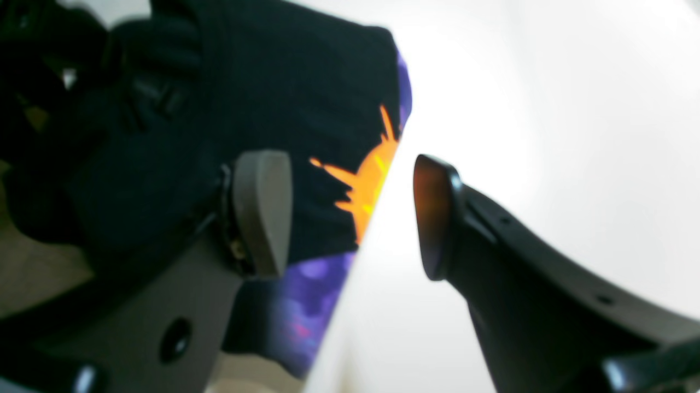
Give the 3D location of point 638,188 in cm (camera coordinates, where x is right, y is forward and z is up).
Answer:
(21.1, 21.7, 0.7)

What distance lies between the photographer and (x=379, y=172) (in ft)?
0.70

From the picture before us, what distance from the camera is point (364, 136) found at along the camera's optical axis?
220 mm

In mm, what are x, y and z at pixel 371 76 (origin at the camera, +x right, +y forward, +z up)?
(16, 233, 94)

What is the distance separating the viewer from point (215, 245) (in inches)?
3.16

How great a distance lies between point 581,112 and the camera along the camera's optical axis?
23.9 cm

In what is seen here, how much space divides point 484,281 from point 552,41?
28.5 centimetres

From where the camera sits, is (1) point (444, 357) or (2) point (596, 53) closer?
(1) point (444, 357)

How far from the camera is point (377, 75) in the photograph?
23.4 cm

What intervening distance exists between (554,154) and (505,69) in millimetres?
83

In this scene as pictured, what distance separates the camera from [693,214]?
0.687 ft

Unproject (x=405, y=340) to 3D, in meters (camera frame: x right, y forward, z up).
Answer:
(0.034, 0.184, -0.088)

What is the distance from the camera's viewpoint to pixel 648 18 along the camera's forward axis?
0.27 m

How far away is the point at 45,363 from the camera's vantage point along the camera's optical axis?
0.131 ft

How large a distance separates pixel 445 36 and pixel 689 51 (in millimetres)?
218

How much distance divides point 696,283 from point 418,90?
23.2cm

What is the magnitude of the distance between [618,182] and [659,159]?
0.04 metres

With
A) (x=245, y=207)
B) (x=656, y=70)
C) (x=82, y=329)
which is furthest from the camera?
(x=656, y=70)

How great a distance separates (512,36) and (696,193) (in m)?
0.18

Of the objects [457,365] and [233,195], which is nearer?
[233,195]

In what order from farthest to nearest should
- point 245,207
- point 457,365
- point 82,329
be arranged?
point 457,365, point 245,207, point 82,329

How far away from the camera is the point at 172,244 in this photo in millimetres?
70

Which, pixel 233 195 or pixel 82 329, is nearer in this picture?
pixel 82 329
